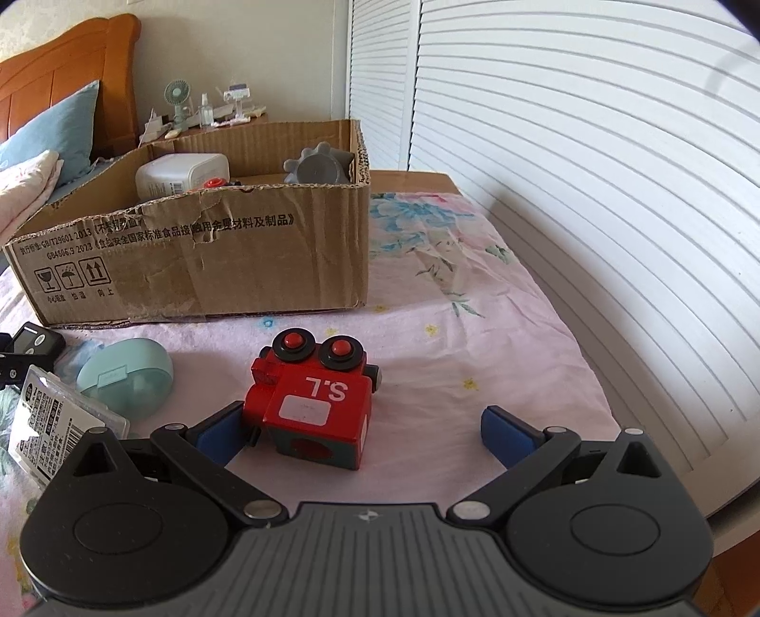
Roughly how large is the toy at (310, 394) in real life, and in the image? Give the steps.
True size ≈ 4.9 cm
Opposite edges: (295, 456), (323, 342)
Apparent size = √((323 − 295)² + (456 − 342)²) = 117 px
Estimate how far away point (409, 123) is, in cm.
67.4
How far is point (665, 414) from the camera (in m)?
0.236
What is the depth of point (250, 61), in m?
1.054
